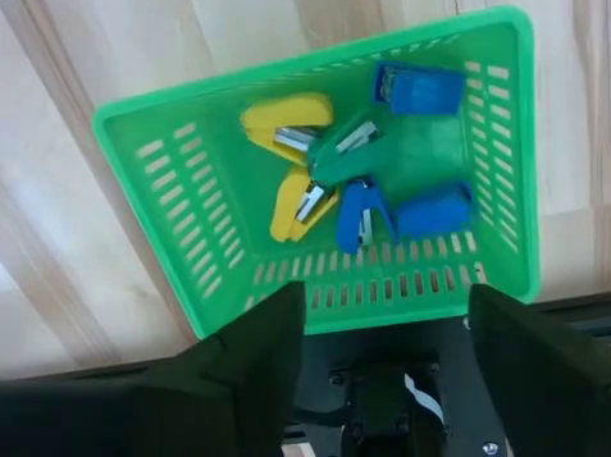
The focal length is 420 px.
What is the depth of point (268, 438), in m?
0.076
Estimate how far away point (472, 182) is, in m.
0.201
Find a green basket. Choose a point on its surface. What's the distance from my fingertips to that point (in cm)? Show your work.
Where the fingertips would meet: at (388, 299), depth ≈ 10.9 cm
Green basket: at (501, 163), depth ≈ 16.1 cm
Forward = object depth - fingertip depth = 16.1 - 10.9 = 5.2 cm
Right of the fingertips ≈ 4.9 cm
Down from the fingertips ≈ -4.4 cm
Straight-line distance = √(forward² + right² + down²) = √(5.2² + 4.9² + (-4.4)²) = 8.4 cm
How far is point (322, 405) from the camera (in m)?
0.251
